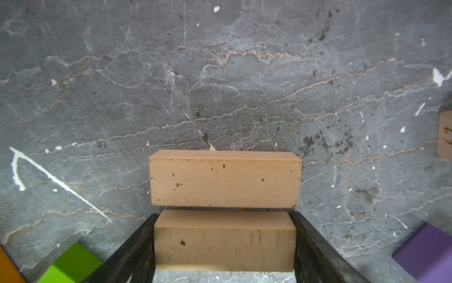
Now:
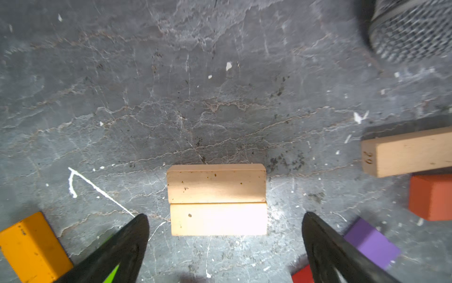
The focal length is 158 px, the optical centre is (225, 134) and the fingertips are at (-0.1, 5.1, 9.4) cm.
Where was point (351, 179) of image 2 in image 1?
[419, 169]
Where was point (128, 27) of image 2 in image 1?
out of view
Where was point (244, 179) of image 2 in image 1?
[268, 173]
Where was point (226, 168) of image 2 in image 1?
[240, 156]
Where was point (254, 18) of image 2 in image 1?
out of view
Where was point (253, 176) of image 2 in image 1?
[281, 170]
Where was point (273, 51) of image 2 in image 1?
out of view
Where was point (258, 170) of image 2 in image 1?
[290, 160]
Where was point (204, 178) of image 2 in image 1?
[207, 170]
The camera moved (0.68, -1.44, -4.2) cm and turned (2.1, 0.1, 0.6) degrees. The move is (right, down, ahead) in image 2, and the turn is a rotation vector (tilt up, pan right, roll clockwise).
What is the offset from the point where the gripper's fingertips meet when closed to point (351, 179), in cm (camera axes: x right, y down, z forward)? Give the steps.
Same point in image 1: (419, 169)
Lens distortion: small
With the camera's turn undone = (419, 169) rotated by (-2.1, -0.1, -0.6) degrees = (420, 173)
Disparity in x = 420 - 351 = 69 px
Pixels from centre = 420 - 225 = 195 px
Depth = (focal length * move right - pixels from centre * move ahead) / disparity = (158 * 0.68 - 195 * (-4.2)) / 69 = (107.44 - (-819)) / 69 = 926.44 / 69 = 13.4 cm
Right of the camera ≈ 10.7 cm
Down from the camera ≈ 3.6 cm
Offset = (right, down, depth) - fingertips = (10.7, 3.6, 13.4) - (-0.1, 5.1, 9.4) = (10.8, -1.5, 4.0) cm
If I closed now, would that point be between the fingertips? no
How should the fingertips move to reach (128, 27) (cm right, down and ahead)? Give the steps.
Same point in image 1: out of view, so can't triangulate
Depth ≈ 12.1 cm
Right of the camera ≈ -7.5 cm
Down from the camera ≈ -7.6 cm
Offset = (right, down, depth) - fingertips = (-7.5, -7.6, 12.1) - (-0.1, 5.1, 9.4) = (-7.4, -12.7, 2.7) cm
If I closed now, would that point be between the fingertips? no
